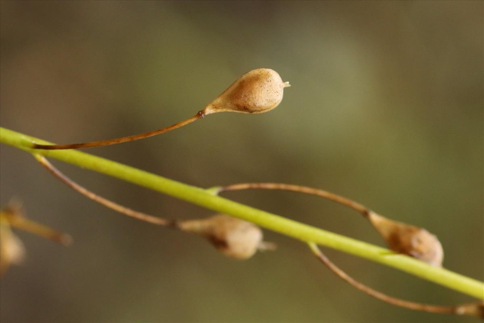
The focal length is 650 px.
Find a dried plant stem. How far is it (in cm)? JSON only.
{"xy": [121, 138], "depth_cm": 5.7}
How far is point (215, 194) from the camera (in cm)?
6.5
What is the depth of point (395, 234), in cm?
6.7
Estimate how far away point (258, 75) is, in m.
0.06
